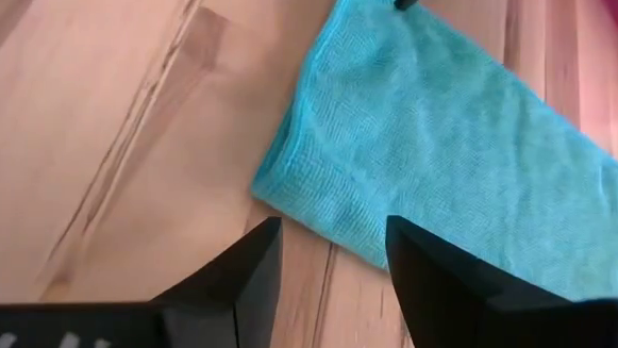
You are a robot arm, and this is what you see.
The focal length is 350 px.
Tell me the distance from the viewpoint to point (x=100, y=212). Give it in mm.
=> 104 millimetres.
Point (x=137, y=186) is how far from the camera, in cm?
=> 11 centimetres.
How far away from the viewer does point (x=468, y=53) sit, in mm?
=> 203 millimetres.
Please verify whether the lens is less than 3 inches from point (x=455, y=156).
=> No.
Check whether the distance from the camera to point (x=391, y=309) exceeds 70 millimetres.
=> Yes.
